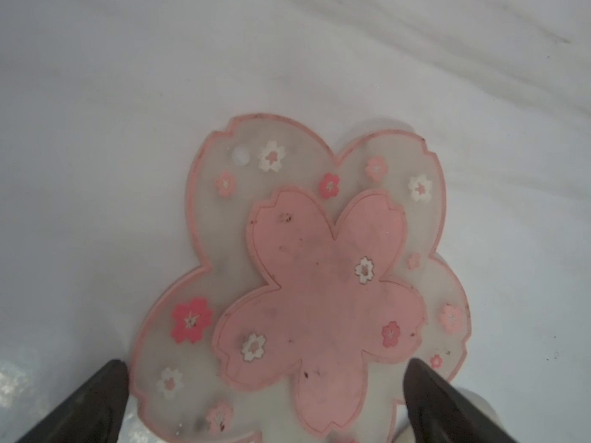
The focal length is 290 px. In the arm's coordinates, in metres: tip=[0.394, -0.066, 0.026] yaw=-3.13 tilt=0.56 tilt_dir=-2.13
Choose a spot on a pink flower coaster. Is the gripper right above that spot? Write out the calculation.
Pink flower coaster: pixel (277, 344)
Going straight down, the gripper lands at: (248, 354)
Error right in the image ≈ 0.012 m
Error up in the image ≈ 0.002 m
Image right, in the arm's axes = (cos(yaw), sin(yaw)) = (cos(-3.13), sin(-3.13)) = (-1.000, -0.012)
Image up, in the arm's axes = (-sin(yaw), cos(yaw)) = (0.012, -1.000)
Move = error right × image right + error up × image up = 0.012 × (-1.000, -0.012) + 0.002 × (0.012, -1.000) = (-0.012, -0.002) m
New position = tip + move = (0.394, -0.066) + (-0.012, -0.002) = (0.382, -0.068) m
Distance to move = √((-0.012)² + (-0.002)²) = 0.012 m
Lined up (within 0.02 m)? 0.012 < 0.02, so yes
